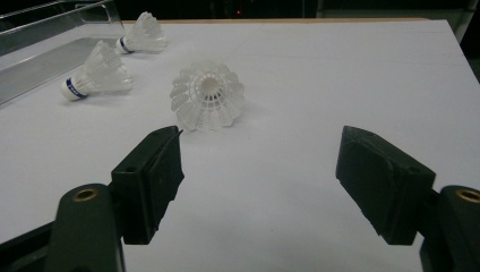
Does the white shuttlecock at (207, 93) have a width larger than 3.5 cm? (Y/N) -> Y
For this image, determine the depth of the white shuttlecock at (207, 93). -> The white shuttlecock at (207, 93) lies at roughly 22.1 cm from the camera.
